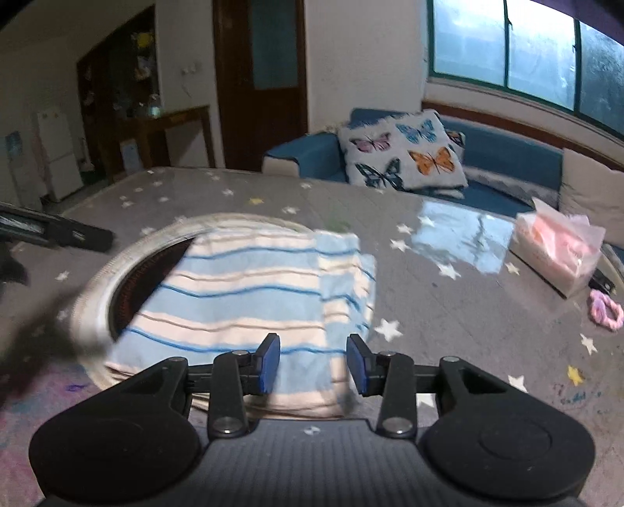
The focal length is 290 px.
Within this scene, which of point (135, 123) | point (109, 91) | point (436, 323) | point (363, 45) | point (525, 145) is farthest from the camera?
point (109, 91)

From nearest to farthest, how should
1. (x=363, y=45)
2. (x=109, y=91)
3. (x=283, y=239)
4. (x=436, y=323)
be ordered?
(x=436, y=323) < (x=283, y=239) < (x=363, y=45) < (x=109, y=91)

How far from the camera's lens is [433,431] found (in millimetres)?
51

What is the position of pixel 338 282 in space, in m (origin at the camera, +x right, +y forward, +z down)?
(0.023, 0.249, 0.011)

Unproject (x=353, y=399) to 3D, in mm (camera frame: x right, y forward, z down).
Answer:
(28, 182, 88)

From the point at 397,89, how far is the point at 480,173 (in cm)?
76.5

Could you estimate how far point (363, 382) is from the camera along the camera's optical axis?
0.301ft

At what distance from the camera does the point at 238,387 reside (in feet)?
0.239

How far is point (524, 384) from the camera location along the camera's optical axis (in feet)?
0.583

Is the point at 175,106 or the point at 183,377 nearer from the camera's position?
the point at 183,377

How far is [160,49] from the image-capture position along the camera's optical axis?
1979mm

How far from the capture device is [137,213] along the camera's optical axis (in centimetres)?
47.4

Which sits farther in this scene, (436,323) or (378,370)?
(436,323)

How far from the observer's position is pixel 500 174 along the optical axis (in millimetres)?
1379

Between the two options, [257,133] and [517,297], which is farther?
[257,133]

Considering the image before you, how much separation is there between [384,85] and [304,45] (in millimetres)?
643

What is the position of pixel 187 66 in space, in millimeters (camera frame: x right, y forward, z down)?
(-1157, 2016, -1885)

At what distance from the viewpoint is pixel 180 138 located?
250.7 centimetres

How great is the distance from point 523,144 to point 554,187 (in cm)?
32.0

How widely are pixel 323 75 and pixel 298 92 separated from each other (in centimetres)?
23.3

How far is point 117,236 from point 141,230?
0.046 meters

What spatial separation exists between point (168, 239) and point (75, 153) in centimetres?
466.9

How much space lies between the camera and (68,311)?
0.258m
